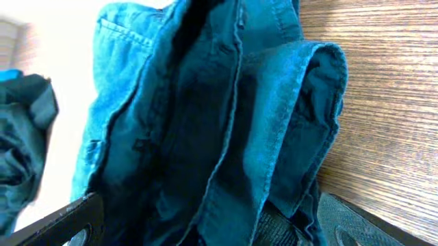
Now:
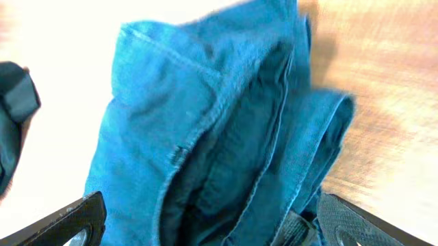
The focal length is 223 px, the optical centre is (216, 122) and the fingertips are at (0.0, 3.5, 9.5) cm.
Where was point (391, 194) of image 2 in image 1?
[427, 191]
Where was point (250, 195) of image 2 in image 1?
[203, 195]
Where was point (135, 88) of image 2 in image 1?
[103, 80]
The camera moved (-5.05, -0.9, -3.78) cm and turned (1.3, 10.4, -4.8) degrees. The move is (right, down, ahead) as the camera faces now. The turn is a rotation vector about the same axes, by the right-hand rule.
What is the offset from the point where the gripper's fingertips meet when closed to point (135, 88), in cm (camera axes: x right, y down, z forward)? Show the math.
Same point in image 1: (103, 80)
Lens distortion: small
Without the rotation = (103, 80) rotated by (-1.3, -10.4, 4.8) degrees = (51, 68)
Parallax in x = 51 - 135 = -84 px
Pixels from centre = 51 - 216 = -165 px
Depth = (focal length * move right - pixels from centre * move ahead) / parallax = (223 * (-5.05) - (-165) * (-3.78)) / (-84) = (-1126.15 - 623.7) / (-84) = -1749.85 / (-84) = 20.8 cm
Right of the camera = (x - centre x) * depth / focal length = (135 - 216) * 20.8 / 223 = -7.6 cm
Down from the camera = (y - centre y) * depth / focal length = (88 - 122) * 20.8 / 223 = -3.2 cm
From the fingertips = (right, down, depth) - fingertips = (-7.6, -3.2, 20.8) - (0.0, 3.5, 9.5) = (-7.6, -6.7, 11.3) cm
If I closed now, would that point be between the fingertips? no
